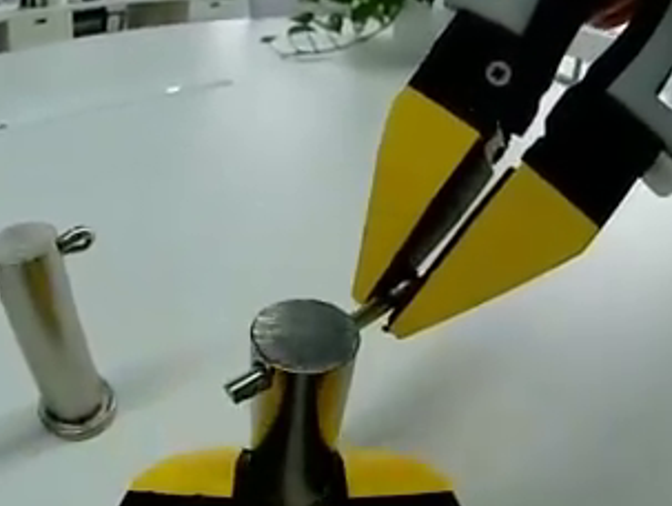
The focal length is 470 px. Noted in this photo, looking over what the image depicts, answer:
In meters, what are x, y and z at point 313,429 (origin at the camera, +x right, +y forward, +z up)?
(-0.004, 0.087, -0.034)

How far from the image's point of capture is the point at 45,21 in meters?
2.028

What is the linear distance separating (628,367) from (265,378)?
0.572 feet

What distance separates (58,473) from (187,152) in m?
0.246

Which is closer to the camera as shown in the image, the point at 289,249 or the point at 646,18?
the point at 646,18

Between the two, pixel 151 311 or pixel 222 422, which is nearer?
pixel 222 422

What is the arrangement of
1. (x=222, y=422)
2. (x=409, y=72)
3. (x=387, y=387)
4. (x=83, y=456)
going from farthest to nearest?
(x=409, y=72)
(x=387, y=387)
(x=222, y=422)
(x=83, y=456)

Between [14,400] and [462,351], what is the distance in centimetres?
16.4

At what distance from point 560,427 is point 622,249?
0.567 feet

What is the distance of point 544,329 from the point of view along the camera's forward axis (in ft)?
0.631

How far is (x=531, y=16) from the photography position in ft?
0.281

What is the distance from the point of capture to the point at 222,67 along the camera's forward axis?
567mm

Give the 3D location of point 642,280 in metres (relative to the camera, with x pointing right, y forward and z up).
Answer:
(0.184, 0.238, -0.017)

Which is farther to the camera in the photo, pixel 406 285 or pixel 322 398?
pixel 406 285

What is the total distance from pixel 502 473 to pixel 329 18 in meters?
0.640

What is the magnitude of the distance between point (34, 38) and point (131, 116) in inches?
96.99

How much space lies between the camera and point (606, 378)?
6.67 inches

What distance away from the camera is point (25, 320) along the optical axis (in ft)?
0.315

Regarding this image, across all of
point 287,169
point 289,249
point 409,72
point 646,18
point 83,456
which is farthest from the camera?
point 409,72

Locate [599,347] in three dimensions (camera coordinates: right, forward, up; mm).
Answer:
(120, 186, -42)

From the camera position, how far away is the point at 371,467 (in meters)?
0.094

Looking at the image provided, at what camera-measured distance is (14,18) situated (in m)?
1.905

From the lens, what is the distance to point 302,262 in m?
0.215
